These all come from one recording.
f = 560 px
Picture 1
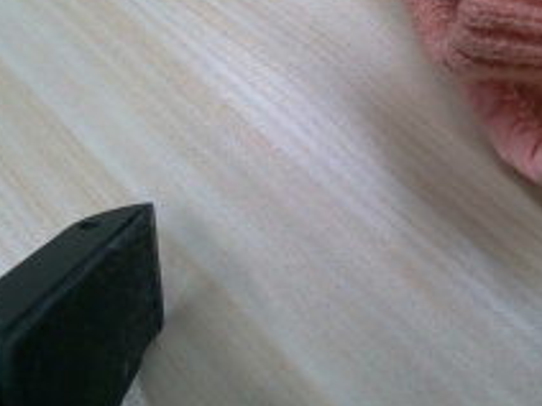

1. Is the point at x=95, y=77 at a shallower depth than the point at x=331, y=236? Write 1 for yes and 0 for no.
0
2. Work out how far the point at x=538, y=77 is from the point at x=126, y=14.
It comes to 3.9 inches.
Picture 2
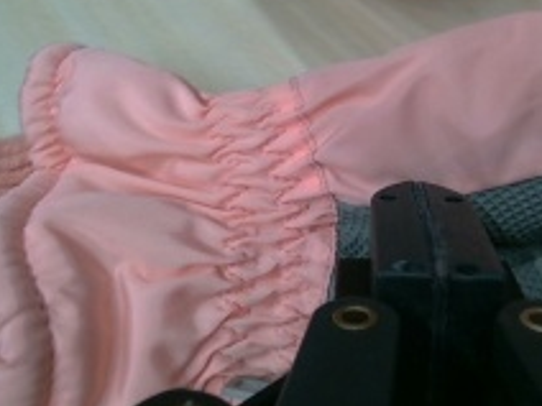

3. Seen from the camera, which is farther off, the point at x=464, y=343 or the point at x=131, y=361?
The point at x=131, y=361 is further away.
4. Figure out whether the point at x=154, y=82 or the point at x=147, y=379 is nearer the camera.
I'd say the point at x=147, y=379.
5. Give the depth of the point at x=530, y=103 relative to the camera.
Roughly 5.1 inches.
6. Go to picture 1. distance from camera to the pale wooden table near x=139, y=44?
The depth is 5.3 inches.
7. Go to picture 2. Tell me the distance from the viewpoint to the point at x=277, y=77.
The point at x=277, y=77 sits about 6.6 inches away.
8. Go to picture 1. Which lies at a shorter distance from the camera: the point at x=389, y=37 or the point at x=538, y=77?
The point at x=538, y=77 sits closer.
